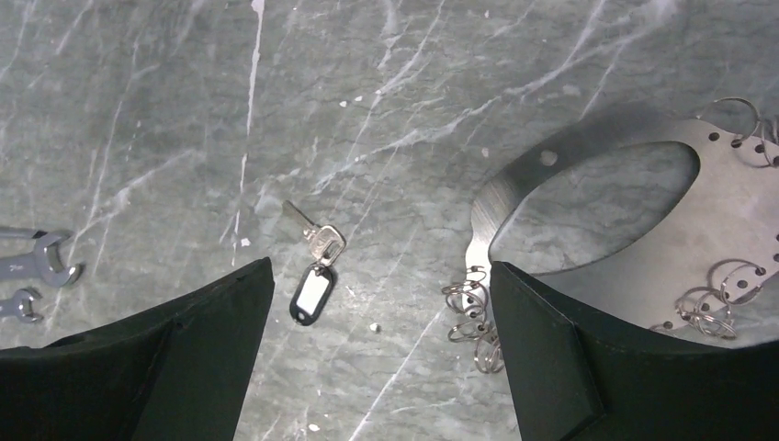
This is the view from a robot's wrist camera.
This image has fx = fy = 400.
Splitting the picture with one vertical line so the silver wrench at column 39, row 264 and the dark tag at column 317, row 280 land on different sides, which side gets the silver wrench at column 39, row 264: right or left?
left

Measured horizontally, which is nearer the right border of the photo: the silver wrench at column 39, row 264 or the dark tag at column 317, row 280?
the dark tag

